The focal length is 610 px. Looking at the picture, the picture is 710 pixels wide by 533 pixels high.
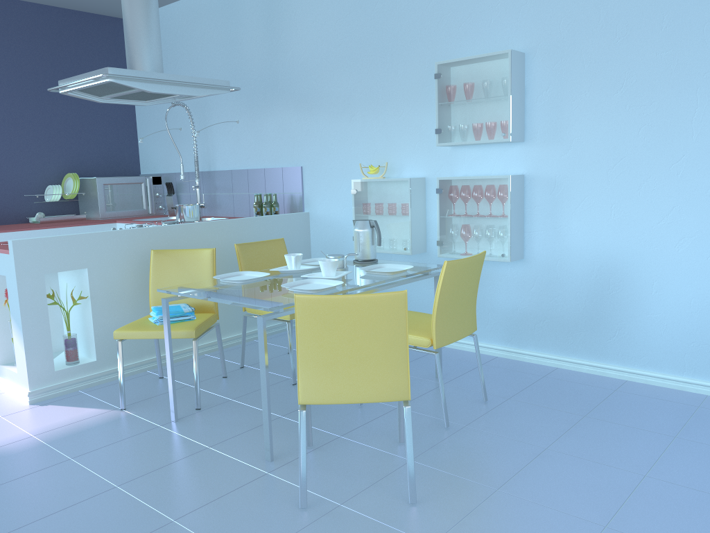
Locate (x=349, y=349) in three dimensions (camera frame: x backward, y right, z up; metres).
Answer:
(-1.91, -0.02, -0.26)

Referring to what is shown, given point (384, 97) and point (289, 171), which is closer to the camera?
point (384, 97)

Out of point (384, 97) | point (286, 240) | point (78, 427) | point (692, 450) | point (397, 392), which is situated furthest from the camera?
point (286, 240)

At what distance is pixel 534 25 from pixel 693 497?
2286 millimetres

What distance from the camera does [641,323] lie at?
297cm

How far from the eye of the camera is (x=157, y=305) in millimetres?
3188

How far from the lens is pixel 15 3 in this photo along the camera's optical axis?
190 inches

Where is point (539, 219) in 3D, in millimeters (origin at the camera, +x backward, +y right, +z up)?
(-3245, 971, 247)

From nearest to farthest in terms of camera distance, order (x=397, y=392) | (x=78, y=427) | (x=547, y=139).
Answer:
1. (x=397, y=392)
2. (x=78, y=427)
3. (x=547, y=139)

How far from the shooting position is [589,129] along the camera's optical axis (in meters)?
3.01

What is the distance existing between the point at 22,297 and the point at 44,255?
0.73ft

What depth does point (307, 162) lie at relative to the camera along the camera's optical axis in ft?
14.1

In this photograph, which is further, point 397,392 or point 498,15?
point 498,15

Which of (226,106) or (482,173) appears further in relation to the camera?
(226,106)

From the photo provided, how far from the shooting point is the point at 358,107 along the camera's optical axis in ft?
12.9

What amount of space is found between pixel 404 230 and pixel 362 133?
2.47ft

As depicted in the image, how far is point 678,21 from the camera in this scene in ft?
8.86

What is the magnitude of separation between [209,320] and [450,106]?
1.70 metres

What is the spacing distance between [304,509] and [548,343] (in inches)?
72.3

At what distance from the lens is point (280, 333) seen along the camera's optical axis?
419cm

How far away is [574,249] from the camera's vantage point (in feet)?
10.3

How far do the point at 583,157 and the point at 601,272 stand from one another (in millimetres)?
576

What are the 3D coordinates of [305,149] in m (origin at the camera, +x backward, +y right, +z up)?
(-4.30, -0.35, 0.82)
